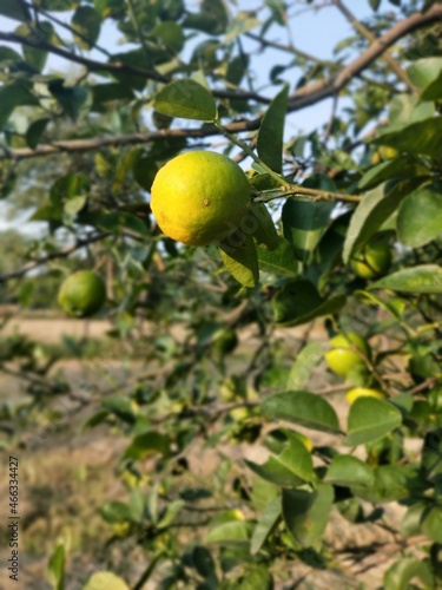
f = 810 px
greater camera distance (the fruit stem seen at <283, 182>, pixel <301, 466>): pixel <301, 466>
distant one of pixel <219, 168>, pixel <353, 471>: pixel <353, 471>
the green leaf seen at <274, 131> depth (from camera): 42 centimeters
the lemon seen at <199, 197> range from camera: 37 centimeters
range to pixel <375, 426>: 54 centimeters
